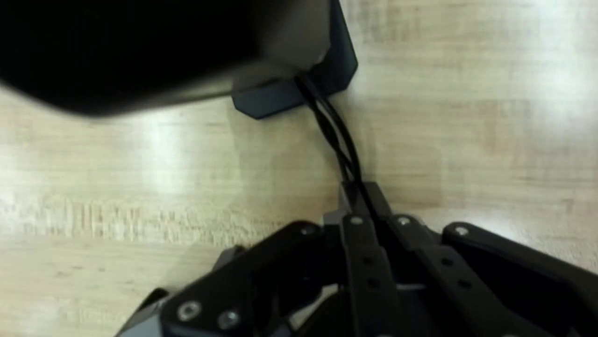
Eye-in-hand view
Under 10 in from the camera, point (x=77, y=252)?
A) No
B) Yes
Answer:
B
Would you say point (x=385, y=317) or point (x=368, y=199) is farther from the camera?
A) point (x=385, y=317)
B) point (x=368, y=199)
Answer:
B
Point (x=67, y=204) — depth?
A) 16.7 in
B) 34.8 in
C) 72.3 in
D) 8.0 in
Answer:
D
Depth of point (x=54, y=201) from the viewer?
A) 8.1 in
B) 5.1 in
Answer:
A
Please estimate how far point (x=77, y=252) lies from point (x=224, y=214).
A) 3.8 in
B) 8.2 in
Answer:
A
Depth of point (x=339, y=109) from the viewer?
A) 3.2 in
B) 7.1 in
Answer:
B
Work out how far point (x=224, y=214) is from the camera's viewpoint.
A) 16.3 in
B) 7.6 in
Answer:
B
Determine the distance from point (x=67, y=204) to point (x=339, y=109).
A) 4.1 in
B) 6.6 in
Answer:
B
